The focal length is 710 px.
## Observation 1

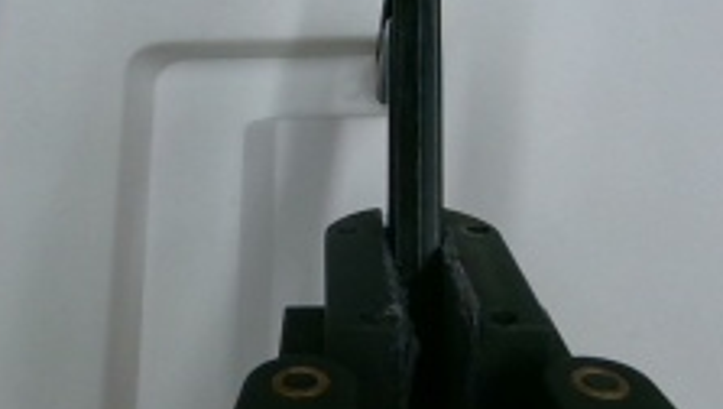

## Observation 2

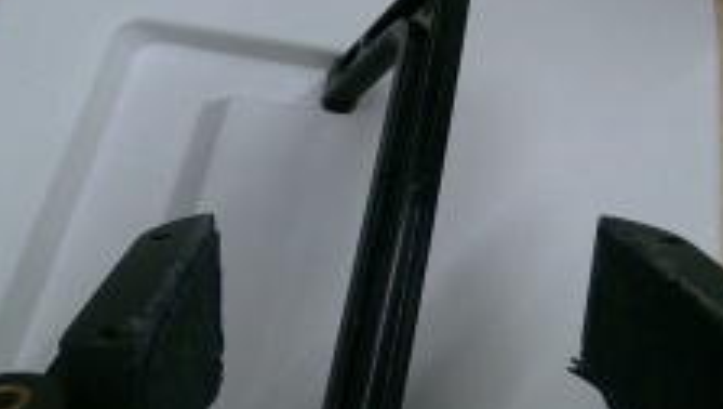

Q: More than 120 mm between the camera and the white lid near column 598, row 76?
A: Yes.
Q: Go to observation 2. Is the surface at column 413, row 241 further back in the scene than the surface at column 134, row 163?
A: No.
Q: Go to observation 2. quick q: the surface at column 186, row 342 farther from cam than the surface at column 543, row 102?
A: No.
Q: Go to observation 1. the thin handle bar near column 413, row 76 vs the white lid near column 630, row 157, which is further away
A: The white lid.
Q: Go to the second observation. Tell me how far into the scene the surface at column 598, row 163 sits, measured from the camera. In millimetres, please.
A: About 163 mm from the camera.
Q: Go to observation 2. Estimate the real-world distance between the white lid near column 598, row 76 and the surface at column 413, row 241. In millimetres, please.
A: ~93 mm
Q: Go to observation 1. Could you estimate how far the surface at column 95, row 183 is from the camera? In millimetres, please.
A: Roughly 189 mm.
